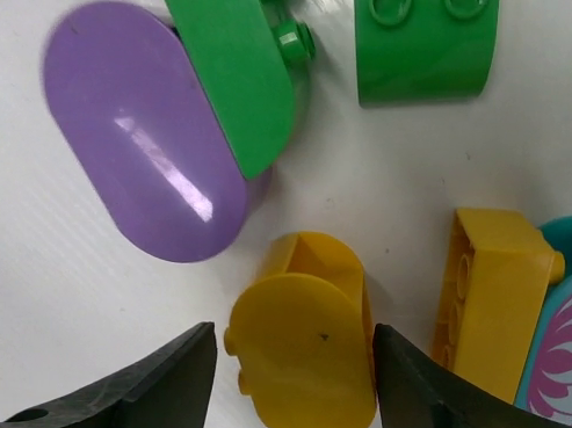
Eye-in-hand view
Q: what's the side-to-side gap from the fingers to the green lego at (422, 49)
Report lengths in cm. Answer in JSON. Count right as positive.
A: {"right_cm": 3.1}
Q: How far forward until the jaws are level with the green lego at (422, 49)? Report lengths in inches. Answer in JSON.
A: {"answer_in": 1.0}
